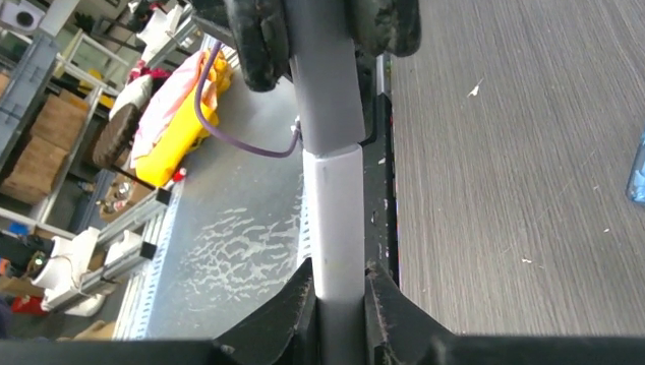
Estimate how far from the lens point column 53, row 161 is. Answer in a sentence.
It's 360.1 cm away.
Tell me how far it is between point column 501, row 216 and point column 297, row 346. Tell me briefly.
Best guess: 31.0 cm.
What's the distance from my viewpoint to point column 86, row 288? Tell me briefly.
Roughly 90.4 cm from the viewpoint.
Say how far point column 586, row 285 is from point column 21, row 134. Answer in a sentence.
I get 413.3 cm.
i need the depth for point column 297, row 346
Tell me briefly.
7.6 cm.
Please report the distance between the lens and point column 299, row 199. Answer in a sentence.
Its depth is about 55.2 cm.
Let me know the depth of point column 21, row 134. Tell me briefly.
354.8 cm from the camera.
